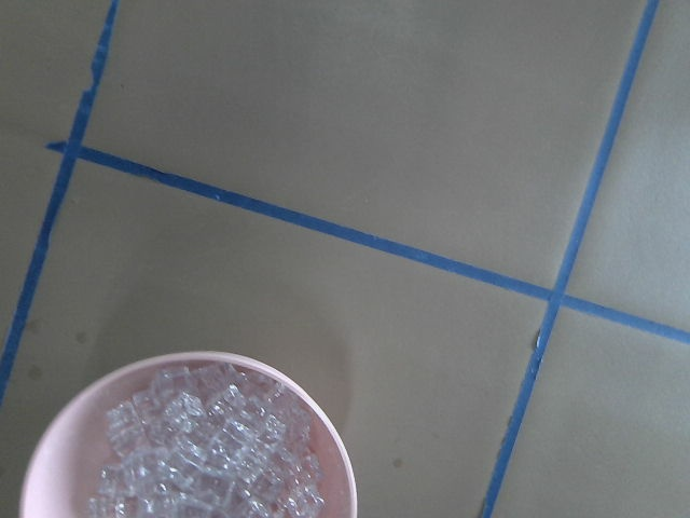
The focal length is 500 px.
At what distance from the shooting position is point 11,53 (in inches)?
14.65

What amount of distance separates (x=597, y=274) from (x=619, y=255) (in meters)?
0.03

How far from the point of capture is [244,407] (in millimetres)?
357

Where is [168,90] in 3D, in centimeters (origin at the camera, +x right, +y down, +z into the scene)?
(-13.7, -12.9, 38.4)

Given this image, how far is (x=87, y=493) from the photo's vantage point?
354mm

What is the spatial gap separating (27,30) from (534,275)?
441 millimetres

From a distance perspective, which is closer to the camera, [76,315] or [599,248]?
[76,315]

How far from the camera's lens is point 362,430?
412 mm

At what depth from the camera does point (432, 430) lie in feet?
1.37

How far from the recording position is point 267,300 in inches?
15.71

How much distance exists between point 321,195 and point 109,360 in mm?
211

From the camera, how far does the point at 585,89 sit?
41.3cm

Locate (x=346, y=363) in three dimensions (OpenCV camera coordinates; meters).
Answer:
(0.000, 0.086, 0.408)

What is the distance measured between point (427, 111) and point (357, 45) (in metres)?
0.08

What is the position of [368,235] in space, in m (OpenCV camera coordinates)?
(0.018, -0.017, 0.404)

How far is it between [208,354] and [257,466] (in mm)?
110

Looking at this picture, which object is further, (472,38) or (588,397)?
(588,397)

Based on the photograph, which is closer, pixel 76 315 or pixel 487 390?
pixel 76 315

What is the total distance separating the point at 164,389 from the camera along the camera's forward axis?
0.35 meters

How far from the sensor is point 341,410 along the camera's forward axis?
1.342 ft

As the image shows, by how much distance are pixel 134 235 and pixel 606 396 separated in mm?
415
